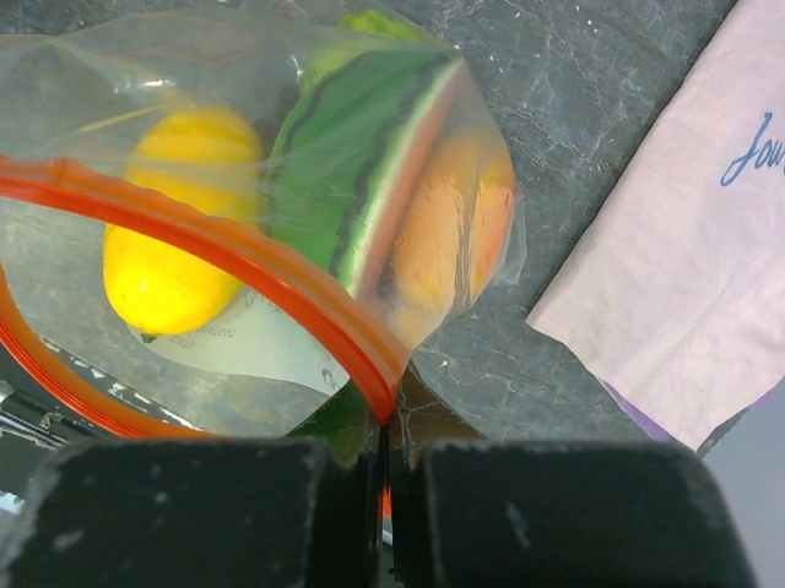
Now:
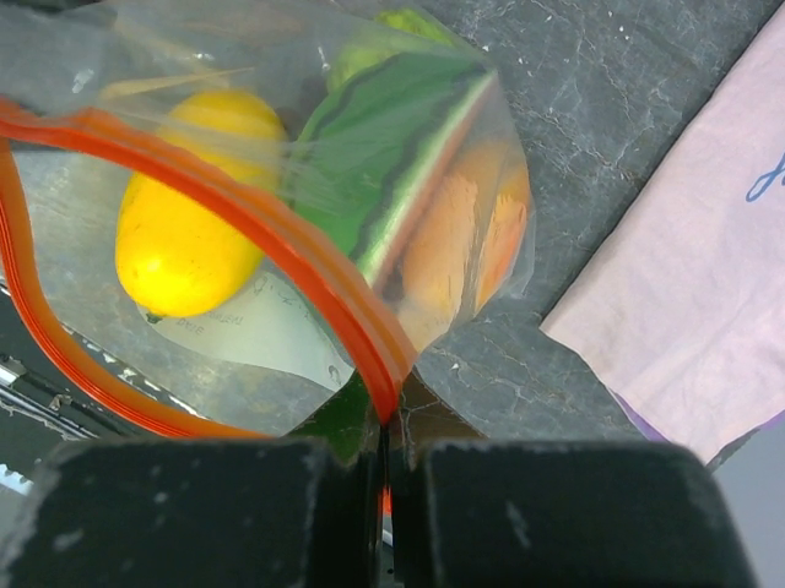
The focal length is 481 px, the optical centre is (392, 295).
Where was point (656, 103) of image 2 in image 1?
[628, 93]
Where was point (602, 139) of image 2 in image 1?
[577, 131]
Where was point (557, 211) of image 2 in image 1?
[536, 204]
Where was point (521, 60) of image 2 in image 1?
[493, 57]
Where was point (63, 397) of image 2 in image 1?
[53, 415]
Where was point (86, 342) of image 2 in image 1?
[73, 359]
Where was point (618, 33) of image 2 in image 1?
[587, 27]
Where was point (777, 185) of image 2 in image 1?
[750, 169]
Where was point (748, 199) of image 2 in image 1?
[723, 183]
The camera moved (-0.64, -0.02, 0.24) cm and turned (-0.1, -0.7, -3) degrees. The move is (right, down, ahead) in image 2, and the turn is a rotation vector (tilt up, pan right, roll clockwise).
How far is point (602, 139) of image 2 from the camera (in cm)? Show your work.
In image 1: (577, 131)
Lens distortion: small
Corrected for the turn = (577, 131) rotated by (0.1, 0.7, 3) degrees = (592, 139)
Disparity in x = 592 - 602 = -10 px
Pixels from centre = 592 - 392 = 200 px
Depth = (focal length * move right - pixels from centre * move ahead) / disparity = (481 * (-0.64) - 200 * 0.24) / (-10) = (-307.84 - 48) / (-10) = -355.84 / (-10) = 35.6 cm
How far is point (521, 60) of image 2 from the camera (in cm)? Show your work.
In image 1: (493, 57)
Lens distortion: small
Corrected for the turn = (493, 57) rotated by (0.1, 0.7, 3) degrees = (512, 61)
Disparity in x = 512 - 521 = -9 px, too small to triangulate
Estimated depth ≈ 32.5 cm
